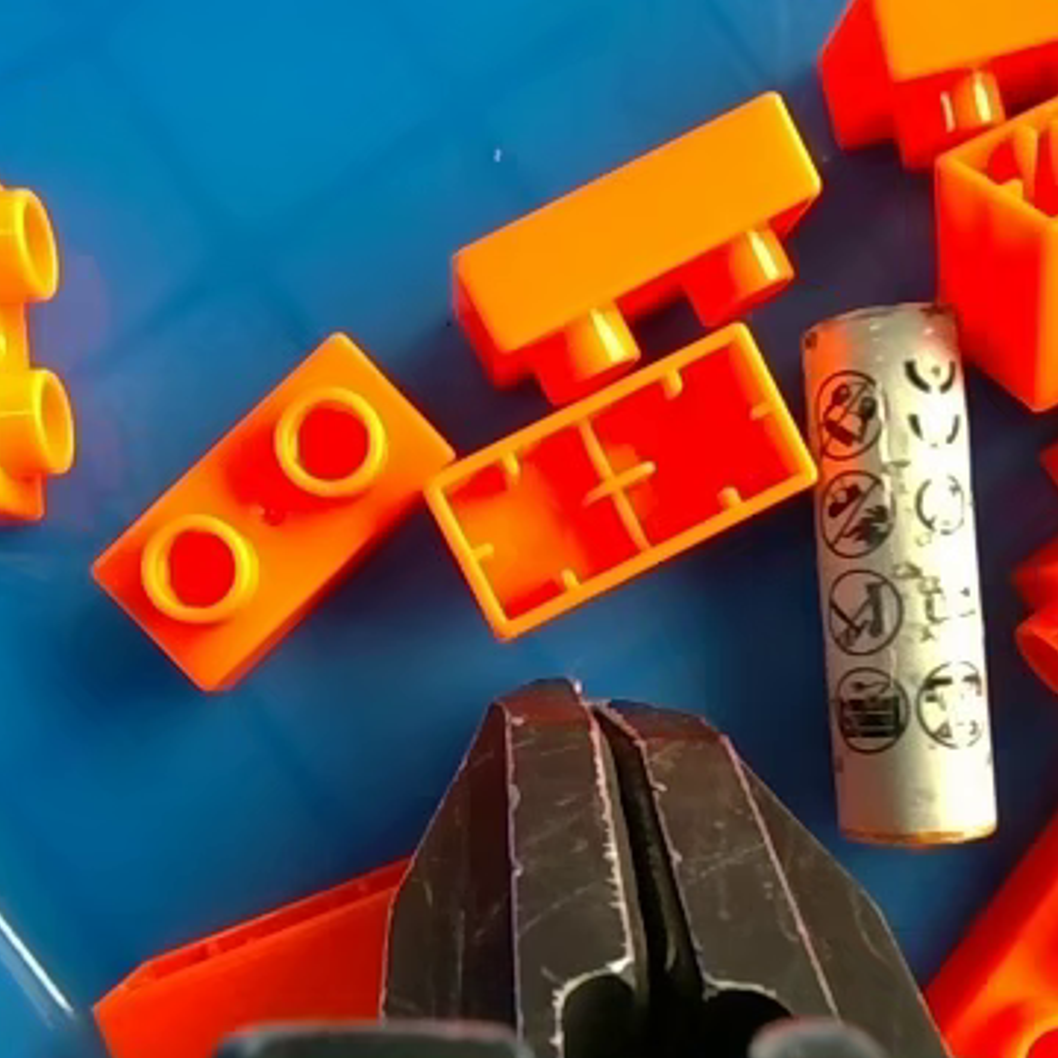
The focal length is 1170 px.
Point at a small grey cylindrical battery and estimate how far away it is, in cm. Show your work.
Position in the image: (900, 571)
Edges: (879, 309), (919, 845)
Apparent size = √((919 − 879)² + (845 − 309)²) = 537 px
True size ≈ 4.7 cm
Distance from the camera = focal length × true size / apparent size = 1170 × 4.7 / 537 = 10.2 cm
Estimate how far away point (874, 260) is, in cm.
11.4
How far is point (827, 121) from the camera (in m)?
0.114
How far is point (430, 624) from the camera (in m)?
0.112
